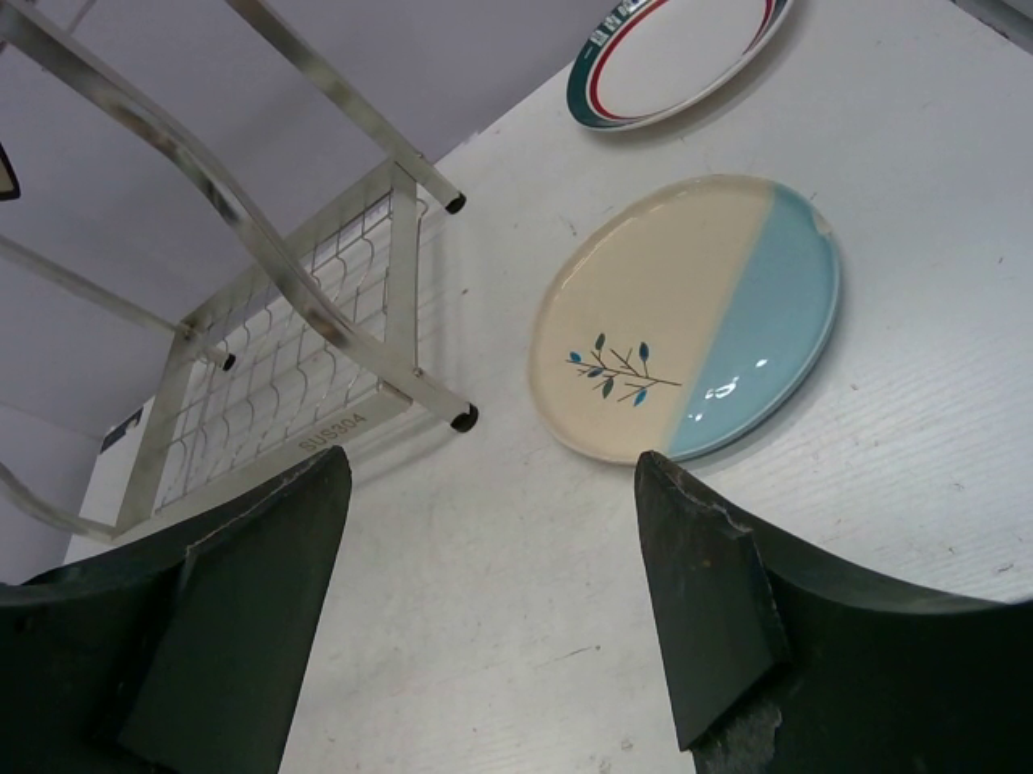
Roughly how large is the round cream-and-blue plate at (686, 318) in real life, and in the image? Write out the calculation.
Physical size ≈ 20.1 cm
Edges: (552, 429), (817, 213)
Apparent size = √((817 - 552)² + (429 - 213)²) = 342 px
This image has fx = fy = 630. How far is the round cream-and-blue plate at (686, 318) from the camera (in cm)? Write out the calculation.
Distance = focal length × physical size / apparent size = 630 × 20.1 / 342 = 37.0 cm
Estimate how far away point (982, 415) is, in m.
0.275
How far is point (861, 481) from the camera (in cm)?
29.3
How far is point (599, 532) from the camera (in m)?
0.366
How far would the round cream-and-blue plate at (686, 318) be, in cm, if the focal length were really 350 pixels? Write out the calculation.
Distance = focal length × physical size / apparent size = 350 × 20.1 / 342 = 20.6 cm
